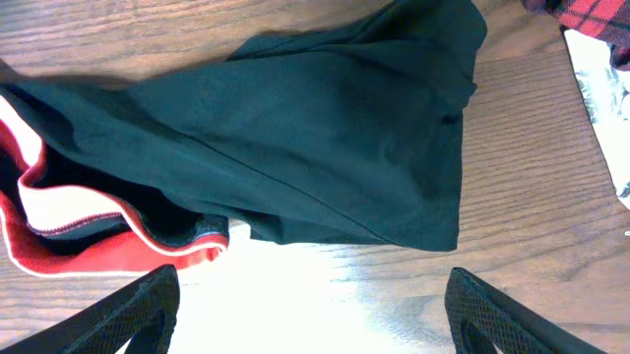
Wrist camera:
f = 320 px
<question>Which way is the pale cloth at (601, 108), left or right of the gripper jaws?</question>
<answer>For the pale cloth at (601, 108), it's right.</answer>
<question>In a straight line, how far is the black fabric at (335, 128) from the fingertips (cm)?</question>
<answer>Close to 15.0 centimeters.</answer>
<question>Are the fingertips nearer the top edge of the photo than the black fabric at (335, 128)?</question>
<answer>No.</answer>
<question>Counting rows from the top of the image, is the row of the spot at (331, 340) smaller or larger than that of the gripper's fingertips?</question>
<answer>The row number is larger for the spot at (331, 340).</answer>
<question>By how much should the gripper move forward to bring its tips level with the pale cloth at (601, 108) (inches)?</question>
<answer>The pale cloth at (601, 108) is 6.3 inches ahead.</answer>
